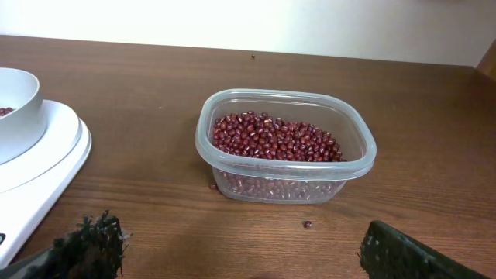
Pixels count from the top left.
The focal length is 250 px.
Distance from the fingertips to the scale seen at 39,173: 22.9 centimetres.
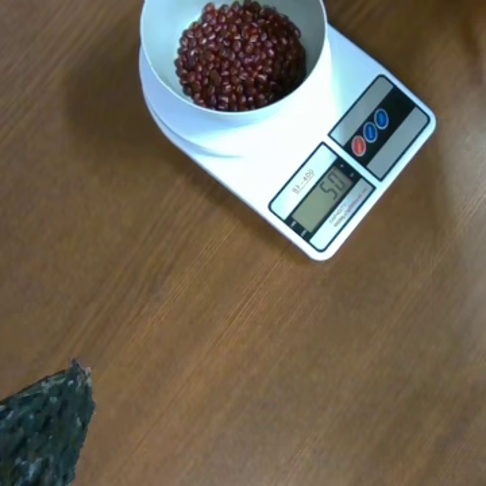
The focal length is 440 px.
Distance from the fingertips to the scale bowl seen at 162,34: 28.7 centimetres.
